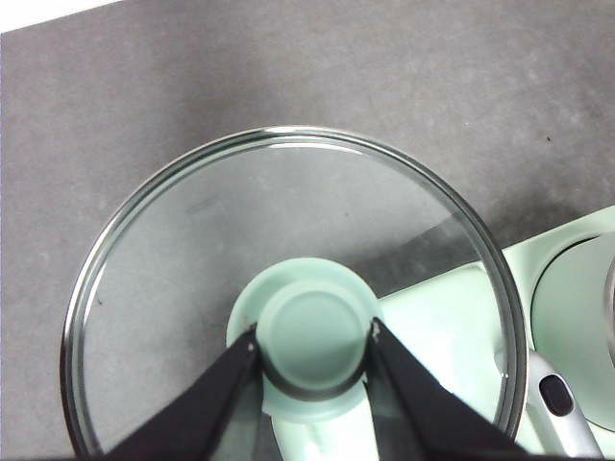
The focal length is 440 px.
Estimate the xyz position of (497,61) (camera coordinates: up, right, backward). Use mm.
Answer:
(178, 192, -462)

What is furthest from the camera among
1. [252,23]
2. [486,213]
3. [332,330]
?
[252,23]

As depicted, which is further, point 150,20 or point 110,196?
point 150,20

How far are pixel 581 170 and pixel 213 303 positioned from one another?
0.381 metres

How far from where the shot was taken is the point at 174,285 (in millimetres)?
384

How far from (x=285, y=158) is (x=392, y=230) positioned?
12.2 centimetres

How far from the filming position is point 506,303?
0.530 ft

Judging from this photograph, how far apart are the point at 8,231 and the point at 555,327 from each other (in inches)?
17.73

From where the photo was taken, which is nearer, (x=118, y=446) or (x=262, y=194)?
(x=118, y=446)

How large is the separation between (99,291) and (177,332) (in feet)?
0.250

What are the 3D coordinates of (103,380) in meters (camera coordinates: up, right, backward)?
(-0.124, -0.174, -0.361)

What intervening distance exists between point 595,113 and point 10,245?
1.894 ft

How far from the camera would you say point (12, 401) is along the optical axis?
0.352 metres

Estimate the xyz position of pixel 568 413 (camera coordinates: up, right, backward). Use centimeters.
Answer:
(-10.7, 14.8, -25.6)

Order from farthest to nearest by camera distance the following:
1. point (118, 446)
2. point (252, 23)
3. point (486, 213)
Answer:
1. point (252, 23)
2. point (486, 213)
3. point (118, 446)

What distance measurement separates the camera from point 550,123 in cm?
44.9

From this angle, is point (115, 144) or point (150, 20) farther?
point (150, 20)

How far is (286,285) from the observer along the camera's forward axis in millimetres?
111

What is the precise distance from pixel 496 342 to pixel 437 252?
0.395 ft

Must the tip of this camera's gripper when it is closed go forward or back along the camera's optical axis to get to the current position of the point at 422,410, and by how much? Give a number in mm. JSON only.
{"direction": "back", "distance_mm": 46}

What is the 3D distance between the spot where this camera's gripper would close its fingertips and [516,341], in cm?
8.0

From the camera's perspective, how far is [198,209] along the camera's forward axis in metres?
0.401

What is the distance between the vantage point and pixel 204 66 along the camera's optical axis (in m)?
0.435

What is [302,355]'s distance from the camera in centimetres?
10.6

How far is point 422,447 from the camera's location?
0.074 m

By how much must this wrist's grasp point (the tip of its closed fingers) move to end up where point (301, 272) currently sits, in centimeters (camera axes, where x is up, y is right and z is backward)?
(1.8, -0.5, 0.0)

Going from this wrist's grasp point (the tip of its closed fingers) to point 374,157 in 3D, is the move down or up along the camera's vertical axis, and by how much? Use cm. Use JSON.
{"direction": "up", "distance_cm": 5.9}
